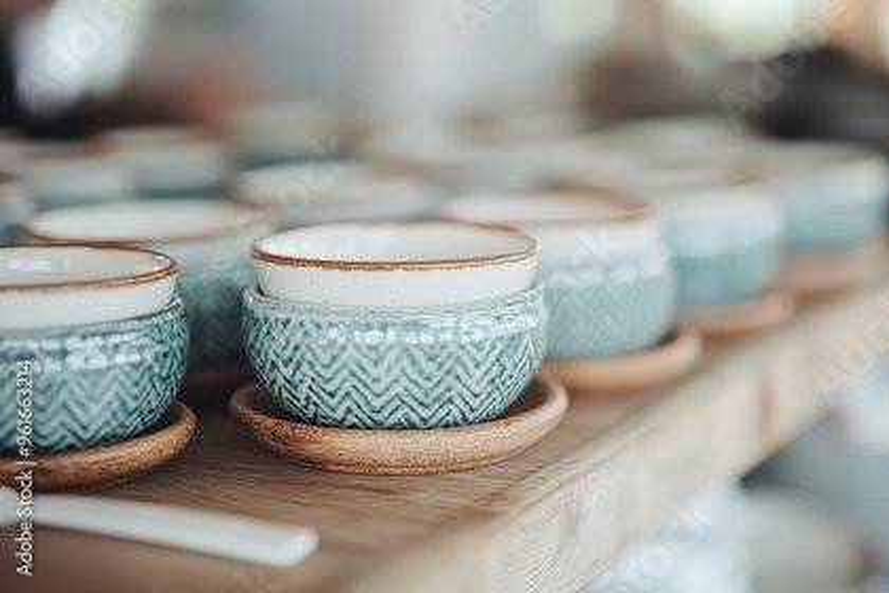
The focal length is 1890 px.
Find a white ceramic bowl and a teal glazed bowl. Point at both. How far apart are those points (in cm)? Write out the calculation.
White ceramic bowl: pixel (394, 263), depth ≈ 67.6 cm
Teal glazed bowl: pixel (396, 358), depth ≈ 67.5 cm
Offset across the image ≈ 3.4 cm
Depth offset = 67.6 - 67.5 = 0.1 cm
Total distance = √(offset across the image² + depth offset²) = √(3.4² + 0.1²) = 3.4 cm
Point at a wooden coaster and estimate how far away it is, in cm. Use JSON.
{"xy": [403, 441], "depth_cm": 68.0}
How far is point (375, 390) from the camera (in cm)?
67.9
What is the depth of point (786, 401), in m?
0.913
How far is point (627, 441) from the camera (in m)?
0.737
